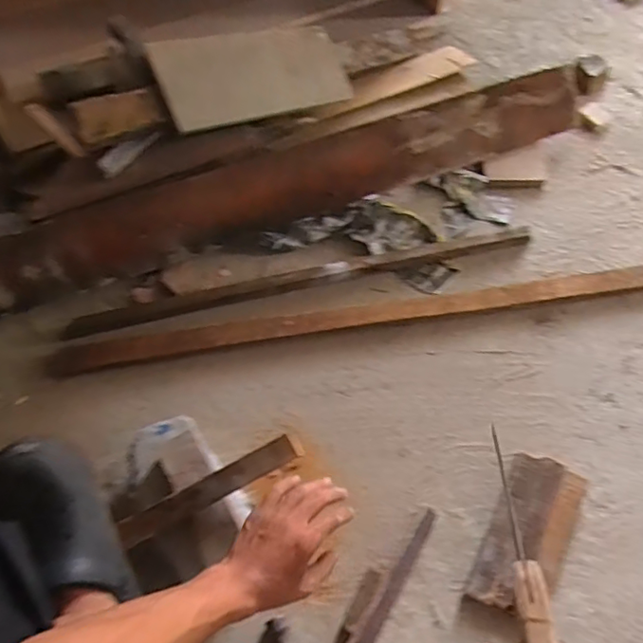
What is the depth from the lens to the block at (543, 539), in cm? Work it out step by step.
Edge pixels: (555, 459), (502, 608)
Actual size parallel to the image plane ≈ 20.8 cm
Size in pixels = √((555 - 502)² + (608 - 459)²) = 158 px
Focal length ≈ 560 px
Depth = focal length · actual size / size in pixels = 560 · 20.8 / 158 = 73.7 cm
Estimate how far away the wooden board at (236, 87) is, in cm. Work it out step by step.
Edge pixels: (161, 89), (338, 56)
Actual size parallel to the image plane ≈ 31.0 cm
Size in pixels = √((338 - 161)² + (89 - 56)²) = 180 px
Depth = focal length · actual size / size in pixels = 560 · 31.0 / 180 = 96.4 cm
